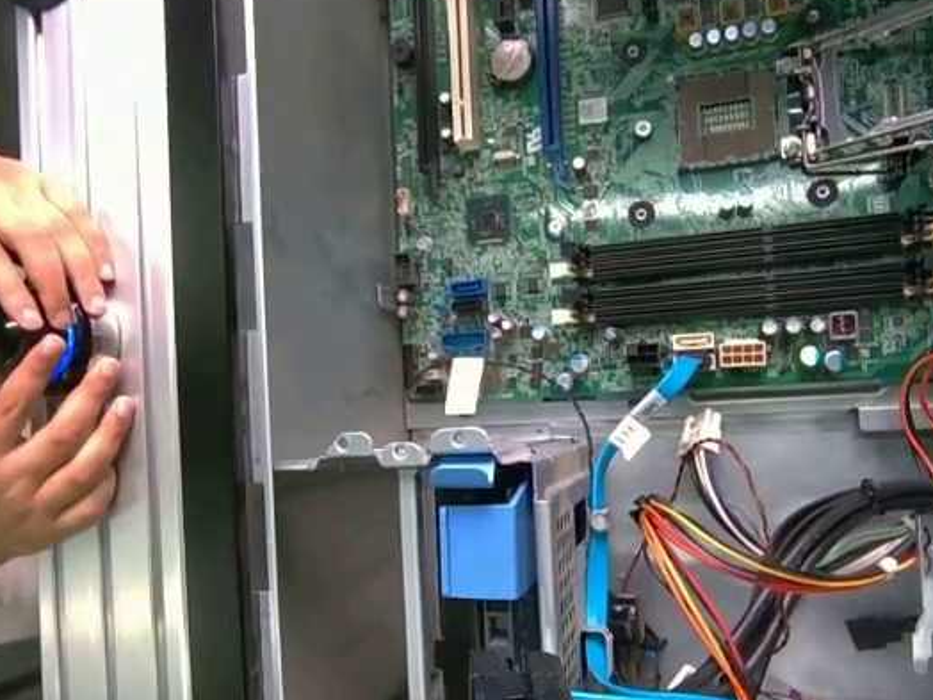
Question: How far should the jaws open to grab the processor chip @ column 729, row 125? Reply in plain English.
Answer: About 1.6 inches, judging by the image.

Question: I'm trying to figure out if the processor chip @ column 729, row 125 or the small black knob @ column 0, row 339 is closer to the camera. Which? Reply in plain English.
Answer: The processor chip is closer to the camera.

